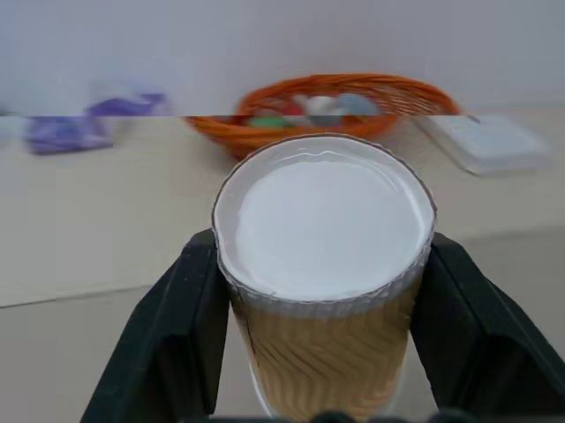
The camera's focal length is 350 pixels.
Operator: Who is nearer to the camera, the spot at <345, 176> or the spot at <298, 107>?
Robot: spot at <345, 176>
Operator: Estimate the distance between the camera and the spot at <477, 301>. Report lengths in mm.
Robot: 65
Operator: What is the depth value of the spot at <246, 287> in mm?
Robot: 67
